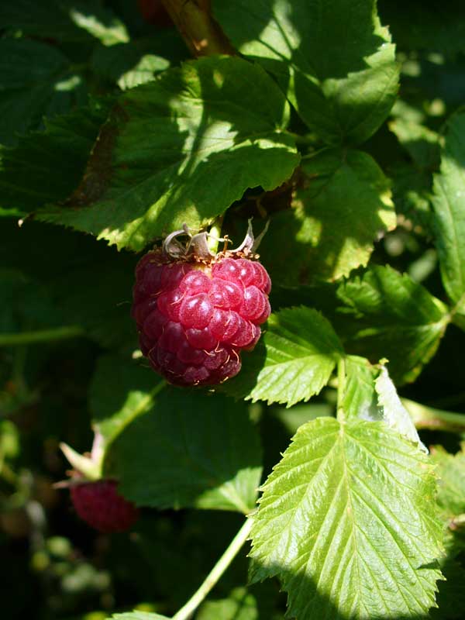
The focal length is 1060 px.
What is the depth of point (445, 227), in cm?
17.4
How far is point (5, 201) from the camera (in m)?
0.167
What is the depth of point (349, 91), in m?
0.164
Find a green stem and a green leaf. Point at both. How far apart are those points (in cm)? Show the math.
Green stem: pixel (341, 388), depth ≈ 15.9 cm
Green leaf: pixel (182, 153), depth ≈ 15.6 cm
Offset across the image ≈ 4.2 cm
Depth offset = 15.9 − 15.6 = 0.3 cm
Total distance = √(offset across the image² + depth offset²) = √(4.2² + 0.3²) = 4.2 cm
